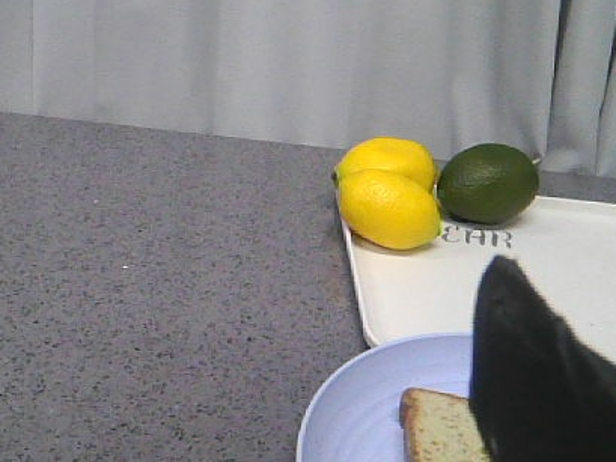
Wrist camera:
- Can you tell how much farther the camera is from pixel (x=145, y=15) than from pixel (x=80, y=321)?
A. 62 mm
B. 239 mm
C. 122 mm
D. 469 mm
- B
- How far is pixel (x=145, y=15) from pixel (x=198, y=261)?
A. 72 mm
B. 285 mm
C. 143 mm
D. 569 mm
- B
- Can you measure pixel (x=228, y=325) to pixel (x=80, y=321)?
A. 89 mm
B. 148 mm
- A
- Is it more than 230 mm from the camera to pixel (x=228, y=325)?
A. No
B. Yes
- B
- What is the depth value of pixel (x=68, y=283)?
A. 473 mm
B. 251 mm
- A
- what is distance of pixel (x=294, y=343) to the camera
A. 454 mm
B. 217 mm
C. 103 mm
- A
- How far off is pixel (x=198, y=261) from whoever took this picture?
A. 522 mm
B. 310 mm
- A
